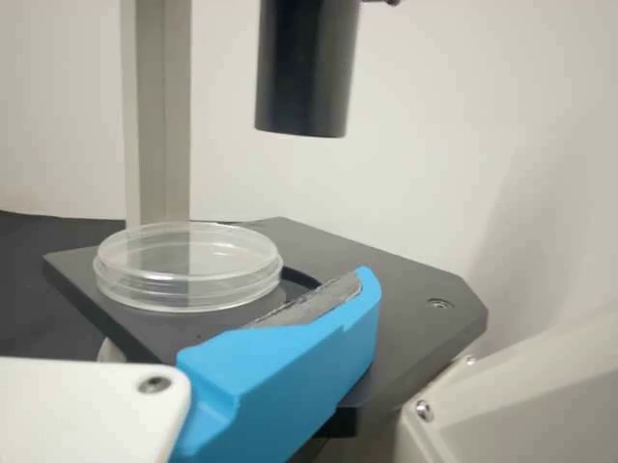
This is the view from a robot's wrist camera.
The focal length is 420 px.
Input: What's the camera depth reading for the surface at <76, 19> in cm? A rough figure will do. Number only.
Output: 64
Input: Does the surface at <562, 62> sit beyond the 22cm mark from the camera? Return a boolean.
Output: True
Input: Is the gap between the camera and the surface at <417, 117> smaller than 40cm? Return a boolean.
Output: False
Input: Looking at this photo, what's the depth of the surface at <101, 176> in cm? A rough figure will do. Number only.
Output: 71
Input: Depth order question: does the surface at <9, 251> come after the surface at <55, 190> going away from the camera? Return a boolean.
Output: False
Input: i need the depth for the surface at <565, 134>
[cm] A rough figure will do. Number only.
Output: 42
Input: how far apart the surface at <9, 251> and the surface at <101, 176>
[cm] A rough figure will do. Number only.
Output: 19
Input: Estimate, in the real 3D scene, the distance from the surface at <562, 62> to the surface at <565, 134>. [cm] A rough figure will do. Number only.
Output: 7
